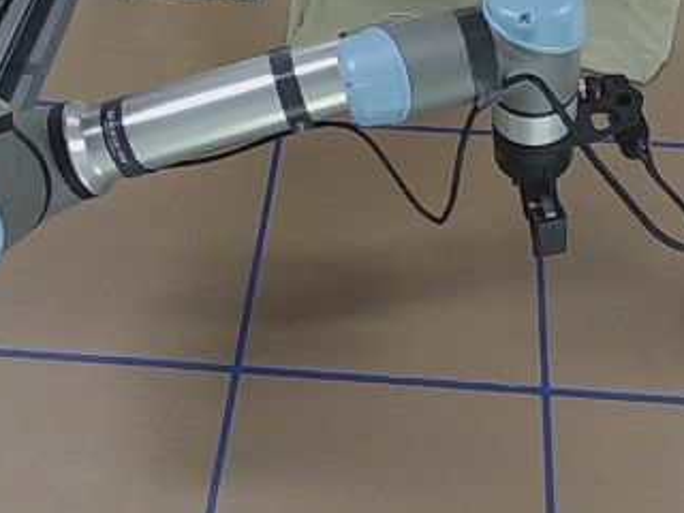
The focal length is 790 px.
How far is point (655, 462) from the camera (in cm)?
95.9
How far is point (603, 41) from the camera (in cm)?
134.5
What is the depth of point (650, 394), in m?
1.008
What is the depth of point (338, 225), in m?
1.149
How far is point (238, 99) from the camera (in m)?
0.721
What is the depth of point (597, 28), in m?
1.366
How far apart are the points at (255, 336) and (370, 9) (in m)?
0.616
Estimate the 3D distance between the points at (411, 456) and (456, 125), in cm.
51.0
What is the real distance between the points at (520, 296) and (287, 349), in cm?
32.3
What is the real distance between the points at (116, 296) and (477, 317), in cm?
49.5
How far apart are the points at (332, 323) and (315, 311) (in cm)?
3.0
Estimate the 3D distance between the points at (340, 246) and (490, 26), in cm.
59.9
